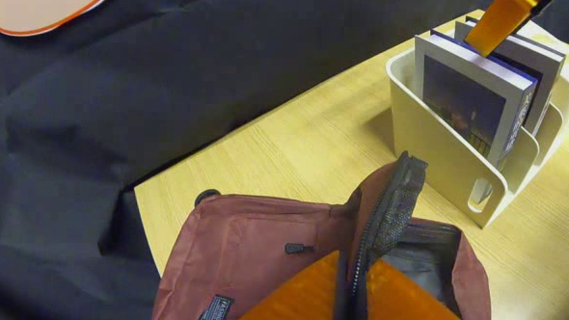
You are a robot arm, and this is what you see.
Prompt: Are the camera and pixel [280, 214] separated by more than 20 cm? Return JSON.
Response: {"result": true}

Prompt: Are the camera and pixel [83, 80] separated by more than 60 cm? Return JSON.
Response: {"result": false}

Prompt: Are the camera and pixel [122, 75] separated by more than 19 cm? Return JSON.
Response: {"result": true}

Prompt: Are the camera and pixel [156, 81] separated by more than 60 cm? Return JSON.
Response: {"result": false}

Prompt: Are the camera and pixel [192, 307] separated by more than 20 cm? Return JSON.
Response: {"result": true}

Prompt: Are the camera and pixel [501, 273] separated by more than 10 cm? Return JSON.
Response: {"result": true}

